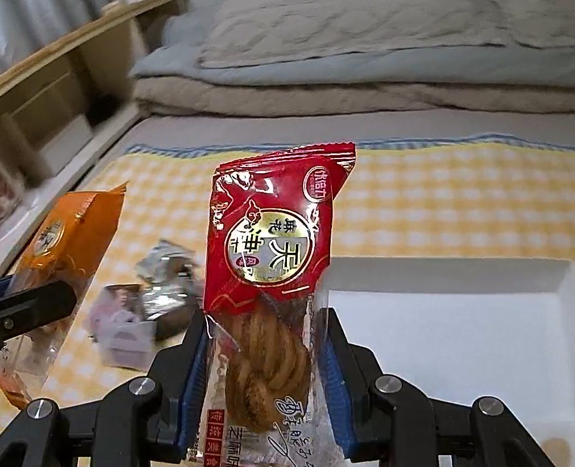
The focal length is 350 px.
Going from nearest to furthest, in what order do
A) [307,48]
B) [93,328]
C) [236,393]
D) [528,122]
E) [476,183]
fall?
[236,393] → [93,328] → [476,183] → [528,122] → [307,48]

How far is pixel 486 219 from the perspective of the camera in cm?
36.0

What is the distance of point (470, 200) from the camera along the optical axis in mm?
383

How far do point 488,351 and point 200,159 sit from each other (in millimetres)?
512

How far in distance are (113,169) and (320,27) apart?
1.664 ft

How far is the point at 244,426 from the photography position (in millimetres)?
89

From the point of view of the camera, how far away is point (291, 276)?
0.334 feet

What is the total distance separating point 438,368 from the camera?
26.1cm

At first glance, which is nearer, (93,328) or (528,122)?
(93,328)

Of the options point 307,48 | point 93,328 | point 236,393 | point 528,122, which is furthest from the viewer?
point 307,48

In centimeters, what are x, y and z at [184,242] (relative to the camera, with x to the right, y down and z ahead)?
(-13.6, 1.3, 44.9)

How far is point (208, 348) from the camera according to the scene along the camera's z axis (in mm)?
99

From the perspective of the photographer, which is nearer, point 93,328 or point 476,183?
point 93,328

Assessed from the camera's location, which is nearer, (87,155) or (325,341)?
(325,341)

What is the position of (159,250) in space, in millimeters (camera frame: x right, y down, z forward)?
(-157, 22, 409)

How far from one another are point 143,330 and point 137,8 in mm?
844

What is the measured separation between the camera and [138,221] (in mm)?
490

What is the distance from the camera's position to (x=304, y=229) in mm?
105

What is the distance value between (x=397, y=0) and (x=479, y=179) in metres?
0.463

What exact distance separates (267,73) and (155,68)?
0.925 feet

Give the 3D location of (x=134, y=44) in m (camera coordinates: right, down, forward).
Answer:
(-0.395, -0.497, 0.754)

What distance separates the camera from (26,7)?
700mm

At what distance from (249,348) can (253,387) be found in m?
0.012
